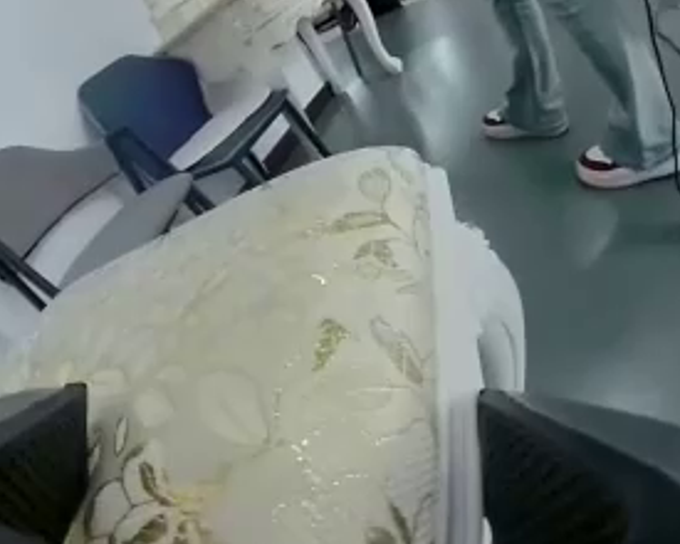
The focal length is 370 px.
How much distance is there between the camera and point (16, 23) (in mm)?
727

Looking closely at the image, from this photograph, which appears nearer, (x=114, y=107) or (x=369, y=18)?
(x=114, y=107)

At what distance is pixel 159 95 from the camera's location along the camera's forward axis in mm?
1071

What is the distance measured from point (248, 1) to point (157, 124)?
0.516 metres

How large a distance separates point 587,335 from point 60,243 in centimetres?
130.7

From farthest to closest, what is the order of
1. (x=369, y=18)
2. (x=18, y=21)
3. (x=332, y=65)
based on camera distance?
(x=332, y=65)
(x=369, y=18)
(x=18, y=21)

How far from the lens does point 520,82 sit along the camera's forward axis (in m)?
0.938

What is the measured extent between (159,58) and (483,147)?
1.180 metres

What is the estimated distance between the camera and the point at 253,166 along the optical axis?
3.289ft

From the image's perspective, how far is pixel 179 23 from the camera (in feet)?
3.645

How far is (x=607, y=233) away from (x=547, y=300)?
0.212m

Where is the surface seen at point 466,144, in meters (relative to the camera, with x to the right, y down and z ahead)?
(0.430, -0.414, 1.190)

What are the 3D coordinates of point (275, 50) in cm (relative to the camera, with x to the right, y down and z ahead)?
(-20.1, -74.5, 110.7)

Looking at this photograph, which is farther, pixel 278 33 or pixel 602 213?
pixel 278 33

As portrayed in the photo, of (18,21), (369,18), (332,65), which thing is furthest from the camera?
(332,65)

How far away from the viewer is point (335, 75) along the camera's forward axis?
2.066m

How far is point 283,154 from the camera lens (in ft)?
5.750

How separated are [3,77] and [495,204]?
4.802 ft

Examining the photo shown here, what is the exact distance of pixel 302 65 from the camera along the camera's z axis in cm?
195.3

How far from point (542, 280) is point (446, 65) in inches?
55.16

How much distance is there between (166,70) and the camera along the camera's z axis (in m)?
1.099

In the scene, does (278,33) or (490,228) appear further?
(278,33)

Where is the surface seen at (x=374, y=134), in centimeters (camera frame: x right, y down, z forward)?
(15.9, -58.3, 153.6)
